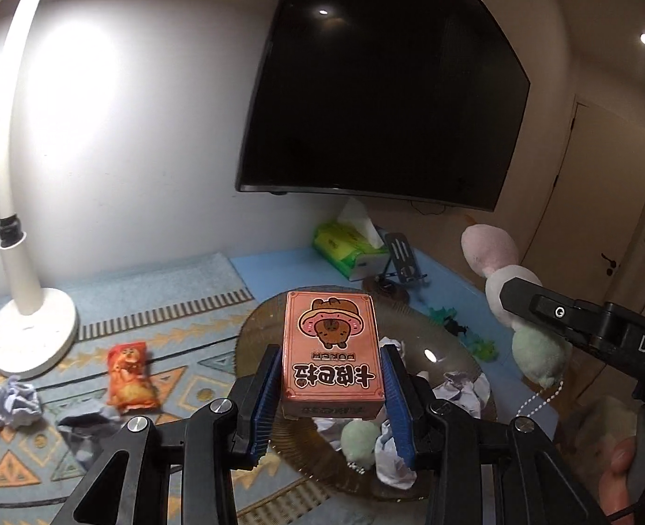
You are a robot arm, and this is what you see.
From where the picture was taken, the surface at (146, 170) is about 331 millimetres away.
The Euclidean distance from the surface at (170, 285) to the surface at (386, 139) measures 406 millimetres.
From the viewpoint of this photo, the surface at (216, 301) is 385 millimetres away.
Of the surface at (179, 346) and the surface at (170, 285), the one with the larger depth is the surface at (170, 285).
